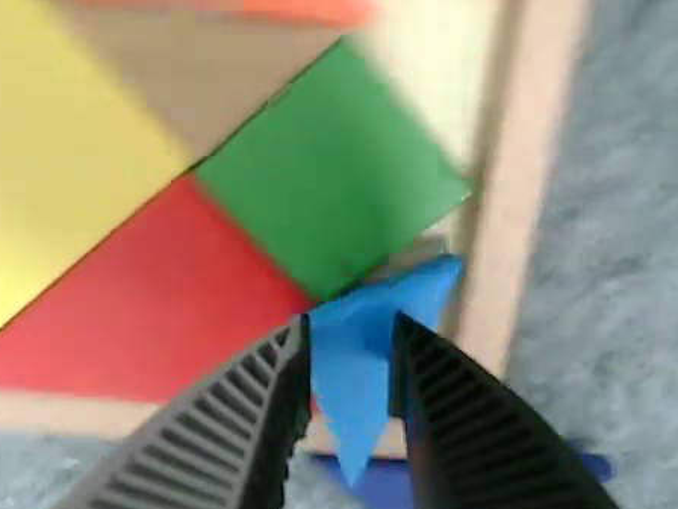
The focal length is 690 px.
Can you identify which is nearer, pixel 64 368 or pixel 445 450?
pixel 445 450

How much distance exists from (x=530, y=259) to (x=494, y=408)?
0.04 meters

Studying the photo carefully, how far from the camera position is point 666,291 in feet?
0.43

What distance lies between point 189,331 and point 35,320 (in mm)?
28

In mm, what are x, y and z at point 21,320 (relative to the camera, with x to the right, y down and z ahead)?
(-58, 12, 130)

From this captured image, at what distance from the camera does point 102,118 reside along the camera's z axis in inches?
4.25

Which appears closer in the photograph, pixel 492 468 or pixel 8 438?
pixel 492 468

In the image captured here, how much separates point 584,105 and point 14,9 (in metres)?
0.09

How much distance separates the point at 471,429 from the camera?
0.10m

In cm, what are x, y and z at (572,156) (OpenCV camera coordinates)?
(4.0, -1.7, 11.6)

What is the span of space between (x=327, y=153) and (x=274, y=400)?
0.04 m

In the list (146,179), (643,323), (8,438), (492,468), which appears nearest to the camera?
(492,468)

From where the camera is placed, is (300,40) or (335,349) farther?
(335,349)

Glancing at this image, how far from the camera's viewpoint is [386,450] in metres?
0.14

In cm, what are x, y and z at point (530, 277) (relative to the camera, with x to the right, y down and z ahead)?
(3.6, 0.4, 12.9)

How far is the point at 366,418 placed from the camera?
0.440ft

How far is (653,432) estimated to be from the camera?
14.9 cm

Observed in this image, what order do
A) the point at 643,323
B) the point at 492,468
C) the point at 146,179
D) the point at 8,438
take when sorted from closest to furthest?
the point at 492,468
the point at 146,179
the point at 643,323
the point at 8,438

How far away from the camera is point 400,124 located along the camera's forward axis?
0.348 ft

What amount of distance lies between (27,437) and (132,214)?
0.07 metres

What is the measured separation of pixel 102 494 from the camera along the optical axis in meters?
0.09

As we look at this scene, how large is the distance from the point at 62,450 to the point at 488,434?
10.5cm

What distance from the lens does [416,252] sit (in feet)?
0.41
